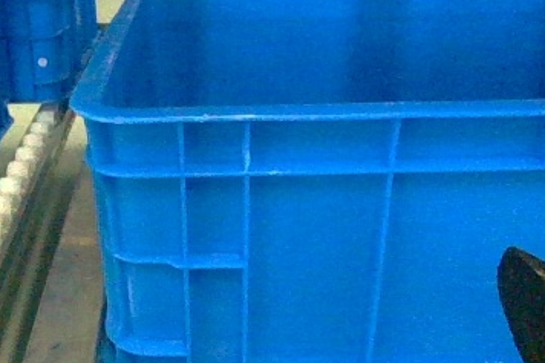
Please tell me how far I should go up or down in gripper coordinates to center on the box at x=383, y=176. down: 0.084 metres
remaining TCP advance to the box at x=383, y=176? 0.154 metres
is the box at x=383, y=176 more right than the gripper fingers yes
